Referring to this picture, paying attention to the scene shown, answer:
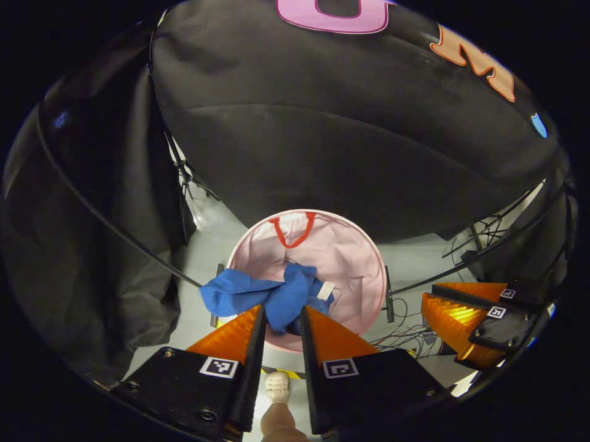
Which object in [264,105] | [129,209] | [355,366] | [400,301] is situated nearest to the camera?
[355,366]

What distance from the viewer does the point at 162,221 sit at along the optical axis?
0.58 metres

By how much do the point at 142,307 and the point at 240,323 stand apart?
0.72 meters

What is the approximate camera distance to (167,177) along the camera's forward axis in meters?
0.55

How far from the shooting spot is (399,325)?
62.5 cm

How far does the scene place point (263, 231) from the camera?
1.509 ft

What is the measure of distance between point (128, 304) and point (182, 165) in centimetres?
60.5

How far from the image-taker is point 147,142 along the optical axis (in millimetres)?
384

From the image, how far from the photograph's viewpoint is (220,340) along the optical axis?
0.09m

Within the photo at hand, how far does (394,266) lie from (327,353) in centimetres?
84.7

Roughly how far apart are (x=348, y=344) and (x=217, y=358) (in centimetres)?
7.0

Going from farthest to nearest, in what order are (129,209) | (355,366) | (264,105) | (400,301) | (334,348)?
(400,301), (129,209), (264,105), (334,348), (355,366)

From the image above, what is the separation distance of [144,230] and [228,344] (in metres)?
0.62

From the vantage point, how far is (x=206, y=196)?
0.89 metres

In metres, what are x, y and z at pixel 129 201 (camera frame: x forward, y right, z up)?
(0.418, -0.474, 0.066)

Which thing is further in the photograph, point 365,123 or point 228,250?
point 228,250

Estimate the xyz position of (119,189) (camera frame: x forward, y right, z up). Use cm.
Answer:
(36.8, -47.3, 10.1)

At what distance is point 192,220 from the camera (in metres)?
0.79

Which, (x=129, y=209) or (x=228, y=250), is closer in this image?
(x=129, y=209)

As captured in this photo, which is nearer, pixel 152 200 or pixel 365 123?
pixel 365 123

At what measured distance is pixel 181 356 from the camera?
5.6 cm

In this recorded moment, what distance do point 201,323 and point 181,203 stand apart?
1.823ft

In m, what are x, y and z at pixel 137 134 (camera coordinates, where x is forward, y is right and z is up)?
(0.335, -0.397, 0.255)
